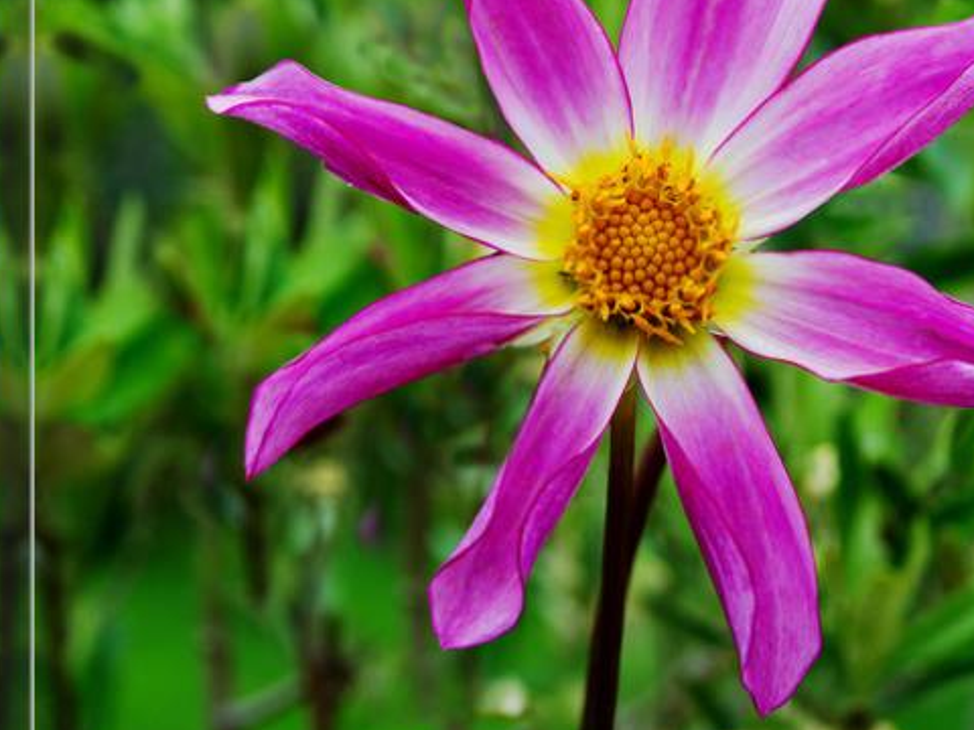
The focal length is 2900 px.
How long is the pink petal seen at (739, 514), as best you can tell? about 4.4 cm
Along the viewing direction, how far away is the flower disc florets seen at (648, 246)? about 36.0 cm
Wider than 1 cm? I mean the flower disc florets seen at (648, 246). yes
